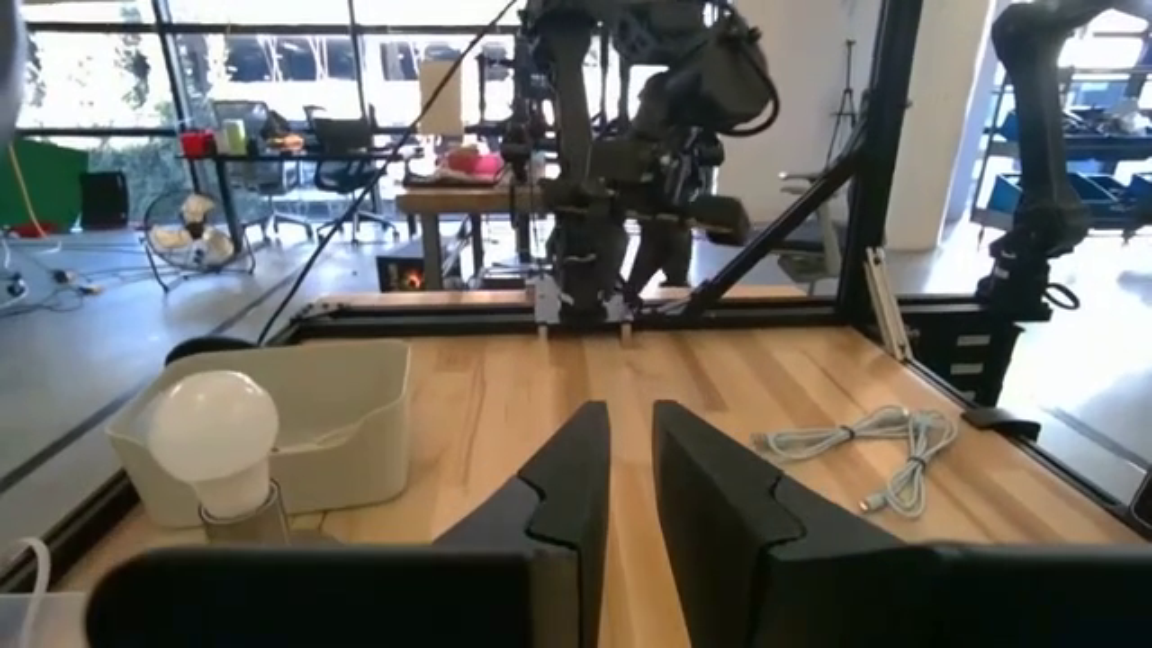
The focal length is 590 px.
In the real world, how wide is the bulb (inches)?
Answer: approx. 2.6 inches
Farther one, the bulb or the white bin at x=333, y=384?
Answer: the white bin
